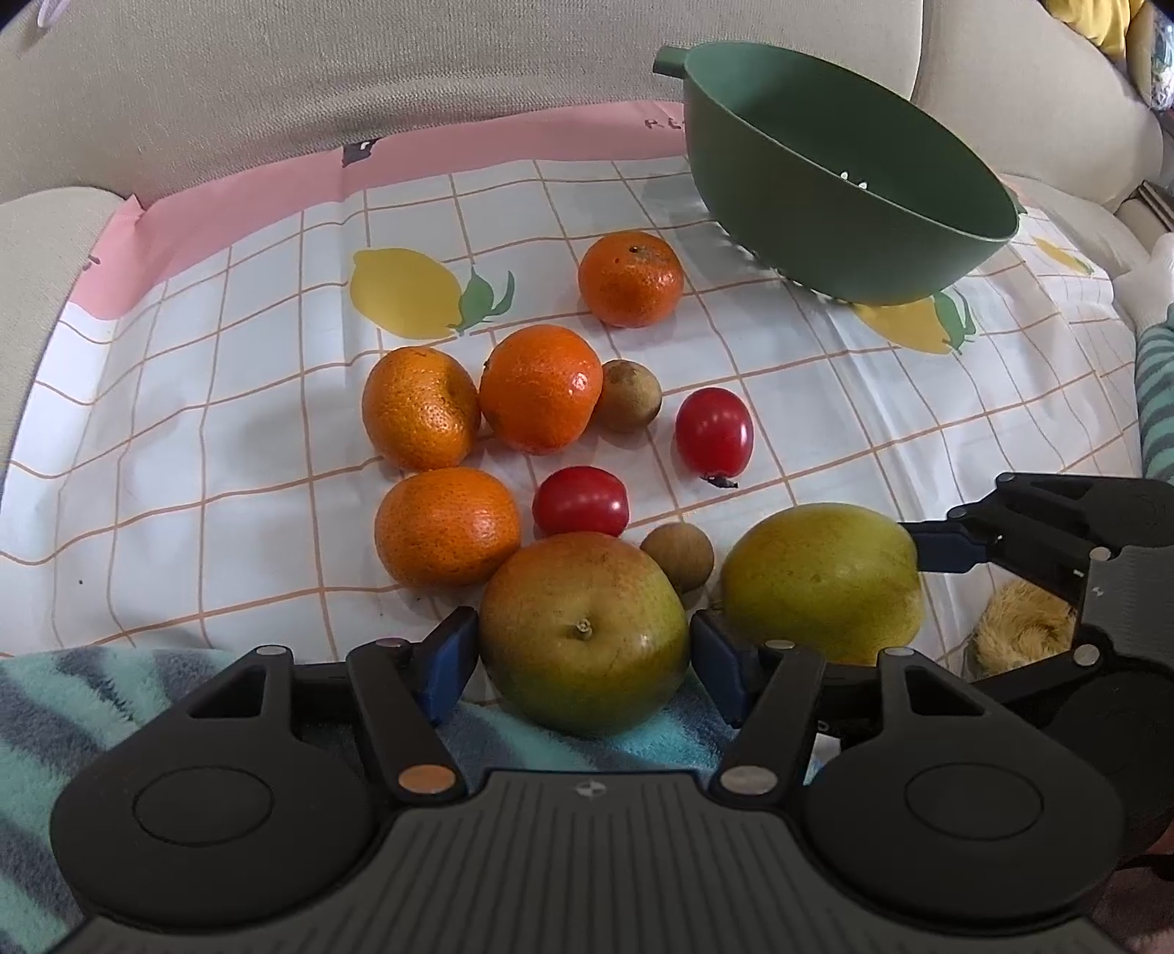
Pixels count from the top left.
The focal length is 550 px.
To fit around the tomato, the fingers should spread 3.2 centimetres.
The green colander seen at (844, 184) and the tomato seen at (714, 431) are 11.1 centimetres apart.
